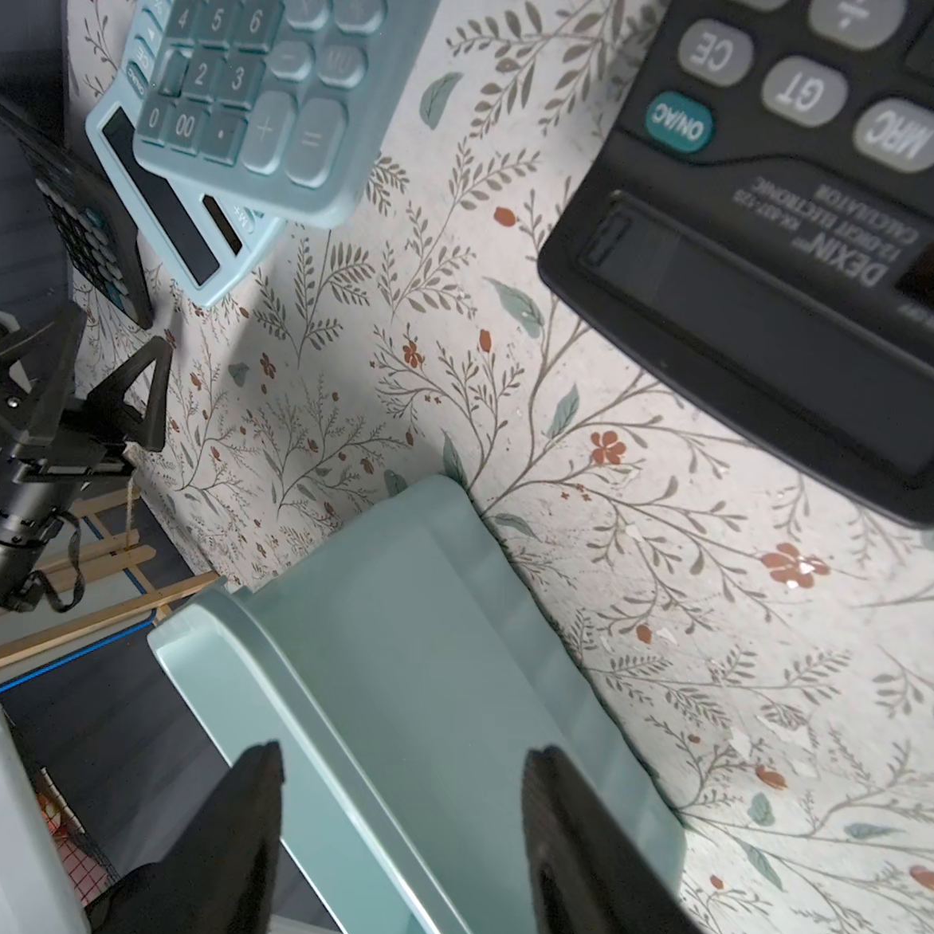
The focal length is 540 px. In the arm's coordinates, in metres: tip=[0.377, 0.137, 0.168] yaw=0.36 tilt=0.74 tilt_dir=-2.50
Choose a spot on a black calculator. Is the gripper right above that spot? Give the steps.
Black calculator: pixel (93, 224)
Where the gripper would land: (711, 403)
Offset right in the image ≈ -0.430 m
Offset up in the image ≈ -0.010 m (measured parallel to the ground, though from here the point appears above the landing spot)
Image right, in the arm's axes = (cos(yaw), sin(yaw)) = (cos(0.36), sin(0.36)) = (0.936, 0.352)
Image up, in the arm's axes = (-sin(yaw), cos(yaw)) = (-0.352, 0.936)
Move = offset right × image right + offset up × image up = -0.430 × (0.936, 0.352) + (-0.010) × (-0.352, 0.936) = (-0.399, -0.161) m
Goal = tip + move = (0.377, 0.137) + (-0.399, -0.161) = (-0.022, -0.024) m
Length of the move = √((-0.399)² + (-0.161)²) = 0.430 m
Lined up (within 0.02 m)? 0.430 ≥ 0.02, so no
